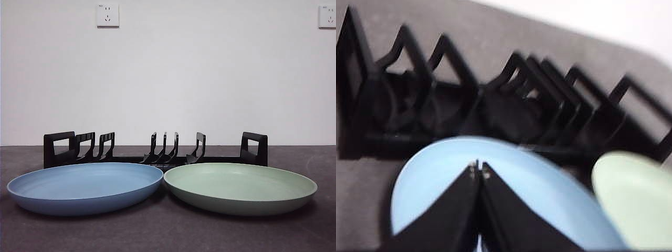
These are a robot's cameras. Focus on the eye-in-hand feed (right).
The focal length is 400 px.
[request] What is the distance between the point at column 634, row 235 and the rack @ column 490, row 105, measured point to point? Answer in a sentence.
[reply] From the point at column 634, row 235 to the rack @ column 490, row 105 it is 195 mm.
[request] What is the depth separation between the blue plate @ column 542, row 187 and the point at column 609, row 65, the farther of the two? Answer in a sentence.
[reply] Along the optical axis, the point at column 609, row 65 is offset behind the blue plate @ column 542, row 187 by 489 mm.
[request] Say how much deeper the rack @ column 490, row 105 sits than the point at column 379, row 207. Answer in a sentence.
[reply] The distance from the camera to the rack @ column 490, row 105 exceeds that to the point at column 379, row 207 by 155 mm.
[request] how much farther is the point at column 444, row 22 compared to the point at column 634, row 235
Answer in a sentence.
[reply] The front-to-back separation from the point at column 634, row 235 back to the point at column 444, row 22 is 228 mm.
